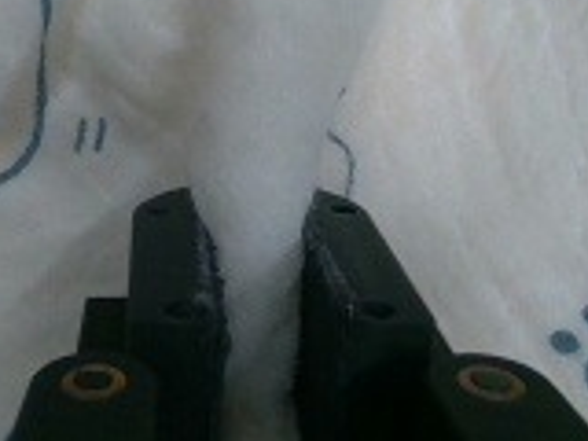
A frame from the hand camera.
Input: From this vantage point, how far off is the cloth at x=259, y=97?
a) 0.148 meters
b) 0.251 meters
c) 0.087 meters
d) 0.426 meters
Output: c
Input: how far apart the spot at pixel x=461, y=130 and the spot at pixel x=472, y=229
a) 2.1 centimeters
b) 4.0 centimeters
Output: a
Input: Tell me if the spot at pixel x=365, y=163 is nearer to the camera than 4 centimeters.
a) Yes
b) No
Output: b
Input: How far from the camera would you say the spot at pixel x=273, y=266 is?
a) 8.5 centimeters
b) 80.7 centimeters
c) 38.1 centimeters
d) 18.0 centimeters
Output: a
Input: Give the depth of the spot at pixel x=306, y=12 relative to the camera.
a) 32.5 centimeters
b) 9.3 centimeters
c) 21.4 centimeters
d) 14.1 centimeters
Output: b
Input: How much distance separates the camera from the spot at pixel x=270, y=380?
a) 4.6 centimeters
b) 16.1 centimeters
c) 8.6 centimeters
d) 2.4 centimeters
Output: c
